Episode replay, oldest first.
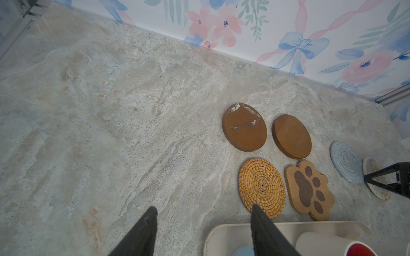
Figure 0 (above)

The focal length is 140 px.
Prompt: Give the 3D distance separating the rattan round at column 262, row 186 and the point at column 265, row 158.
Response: 0.061 m

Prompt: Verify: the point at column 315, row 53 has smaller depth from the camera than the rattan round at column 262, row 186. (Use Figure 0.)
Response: No

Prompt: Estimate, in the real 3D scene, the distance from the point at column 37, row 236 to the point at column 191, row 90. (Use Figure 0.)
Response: 0.315 m

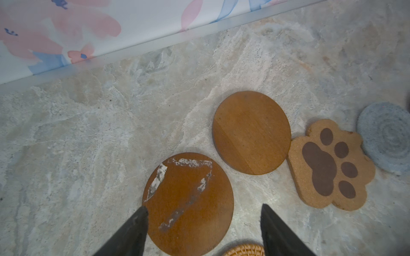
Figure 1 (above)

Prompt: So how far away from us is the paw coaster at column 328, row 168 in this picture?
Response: 0.198 m

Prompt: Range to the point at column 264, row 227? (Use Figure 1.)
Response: 0.085 m

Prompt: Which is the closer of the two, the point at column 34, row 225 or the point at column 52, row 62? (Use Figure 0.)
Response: The point at column 34, row 225

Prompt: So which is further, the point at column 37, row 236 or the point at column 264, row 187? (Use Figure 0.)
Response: The point at column 264, row 187

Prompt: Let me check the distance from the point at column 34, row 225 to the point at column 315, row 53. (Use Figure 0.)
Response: 0.706 m

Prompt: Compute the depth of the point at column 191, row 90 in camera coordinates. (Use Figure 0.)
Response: 0.329 m

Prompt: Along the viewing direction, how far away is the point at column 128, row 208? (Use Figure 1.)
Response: 0.175 m

